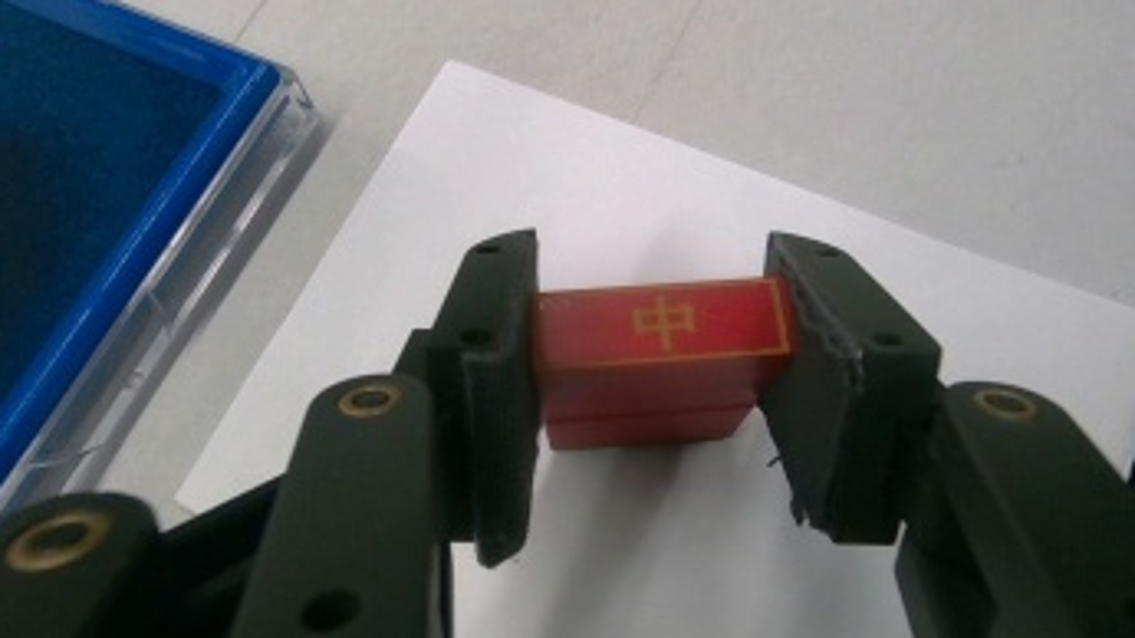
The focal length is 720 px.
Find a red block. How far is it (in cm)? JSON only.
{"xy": [656, 353], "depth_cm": 9.7}
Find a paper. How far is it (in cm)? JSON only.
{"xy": [695, 629], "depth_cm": 11.7}
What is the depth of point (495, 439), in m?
0.083
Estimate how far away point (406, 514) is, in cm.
6.2
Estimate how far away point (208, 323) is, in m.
0.140
